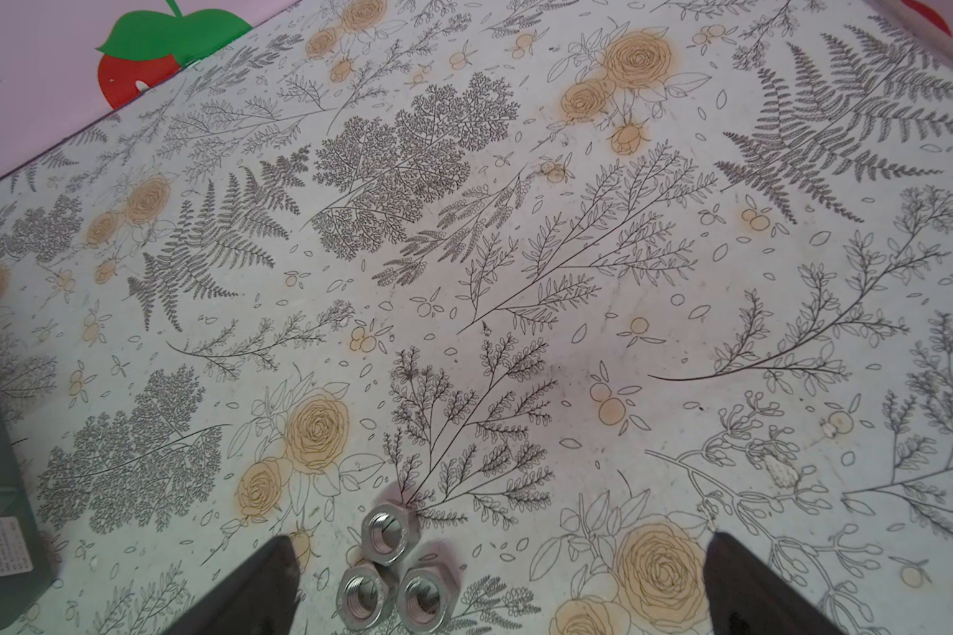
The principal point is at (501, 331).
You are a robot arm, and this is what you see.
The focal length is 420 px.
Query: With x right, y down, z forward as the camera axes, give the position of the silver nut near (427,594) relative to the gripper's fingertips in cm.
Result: (-3.4, 6.5, 9.7)
